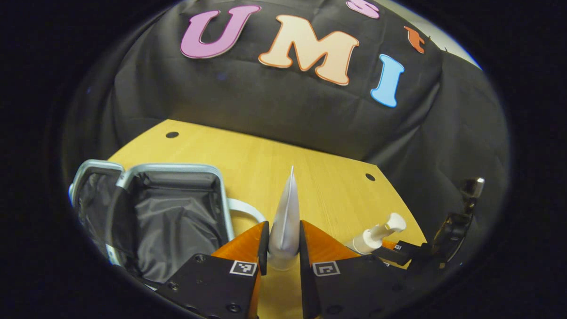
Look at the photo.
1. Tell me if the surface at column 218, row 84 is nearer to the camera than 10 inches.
no
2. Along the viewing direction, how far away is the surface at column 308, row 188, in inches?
16.5
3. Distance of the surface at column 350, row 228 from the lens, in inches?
12.1
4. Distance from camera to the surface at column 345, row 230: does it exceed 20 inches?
no
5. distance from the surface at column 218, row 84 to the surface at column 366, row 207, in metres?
0.693
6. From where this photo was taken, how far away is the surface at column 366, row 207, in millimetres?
393
